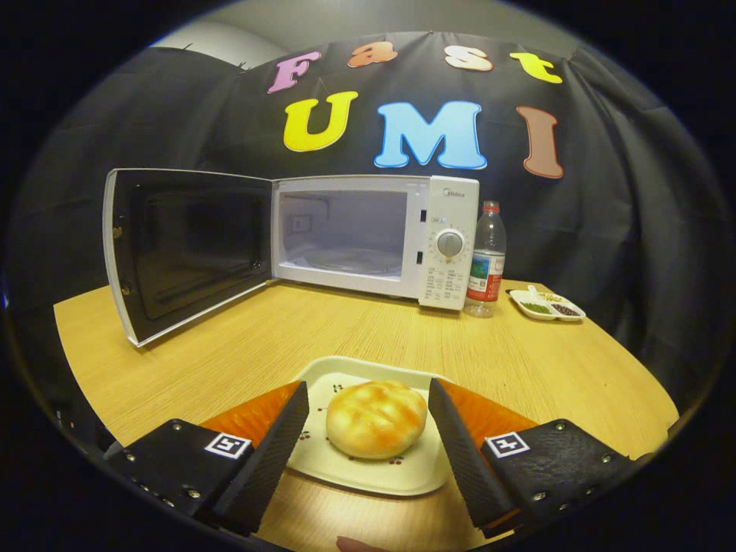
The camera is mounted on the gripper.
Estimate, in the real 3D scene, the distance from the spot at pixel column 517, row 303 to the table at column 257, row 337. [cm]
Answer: 49.3 centimetres
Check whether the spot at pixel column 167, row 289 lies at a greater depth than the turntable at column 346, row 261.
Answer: No
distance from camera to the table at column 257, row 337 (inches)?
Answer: 12.2 inches
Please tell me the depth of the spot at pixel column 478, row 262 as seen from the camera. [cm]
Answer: 38.9 centimetres
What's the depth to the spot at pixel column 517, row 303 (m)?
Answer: 0.464 metres
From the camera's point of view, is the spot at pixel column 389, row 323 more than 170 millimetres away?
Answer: Yes
